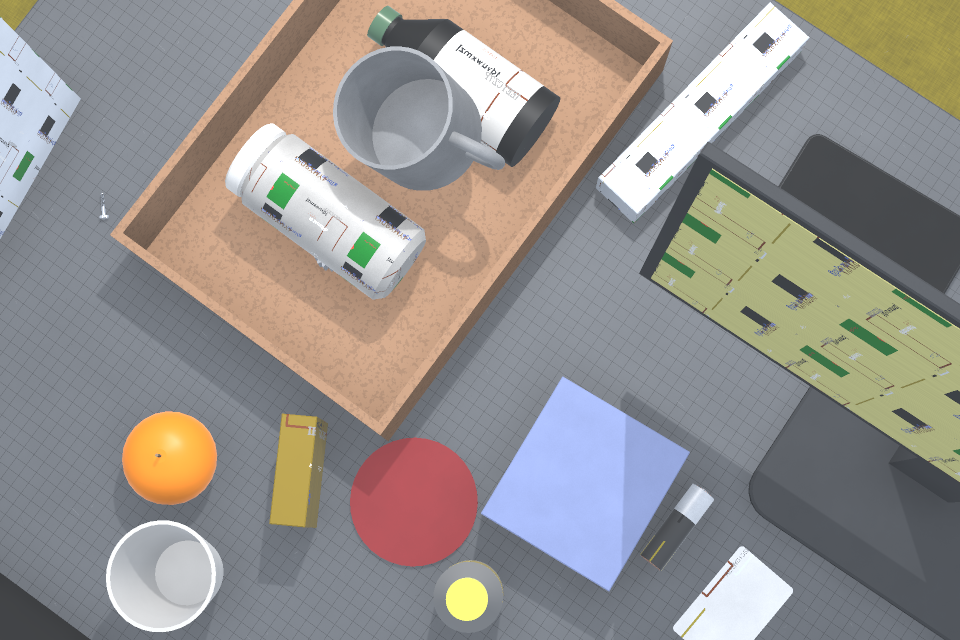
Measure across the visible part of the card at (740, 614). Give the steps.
Physical size ≈ 5.4 cm
Endpoints: (706, 586), (760, 631)
Size in pixels = √((760 - 706)² + (631 - 586)²) = 70 px
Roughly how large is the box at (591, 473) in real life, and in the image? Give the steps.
Physical size ≈ 12.0 cm
Endpoints: (545, 552), (626, 415)
Size in pixels = √((626 - 545)² + (552 - 415)²) = 159 px
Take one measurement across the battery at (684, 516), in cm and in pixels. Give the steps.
Physical size ≈ 7.1 cm
Endpoints: (650, 563), (704, 490)
Size in pixels = √((704 - 650)² + (563 - 490)²) = 91 px
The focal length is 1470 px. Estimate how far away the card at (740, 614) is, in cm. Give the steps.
Distance from the camera = focal length × physical size / size in pixels = 1470 × 5.4 / 70 = 113.4 cm
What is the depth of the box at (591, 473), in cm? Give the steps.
Distance from the camera = focal length × physical size / size in pixels = 1470 × 12.0 / 159 = 110.9 cm
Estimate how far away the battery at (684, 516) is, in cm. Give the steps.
Distance from the camera = focal length × physical size / size in pixels = 1470 × 7.1 / 91 = 114.7 cm
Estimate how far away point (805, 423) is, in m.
1.16
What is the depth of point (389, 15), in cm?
117.4
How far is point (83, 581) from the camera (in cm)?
116.4
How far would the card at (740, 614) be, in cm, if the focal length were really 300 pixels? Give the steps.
Distance from the camera = focal length × physical size / size in pixels = 300 × 5.4 / 70 = 23.1 cm
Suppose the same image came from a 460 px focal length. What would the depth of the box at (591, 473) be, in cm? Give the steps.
Distance from the camera = focal length × physical size / size in pixels = 460 × 12.0 / 159 = 34.7 cm
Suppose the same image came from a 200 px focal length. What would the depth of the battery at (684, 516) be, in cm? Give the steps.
Distance from the camera = focal length × physical size / size in pixels = 200 × 7.1 / 91 = 15.6 cm
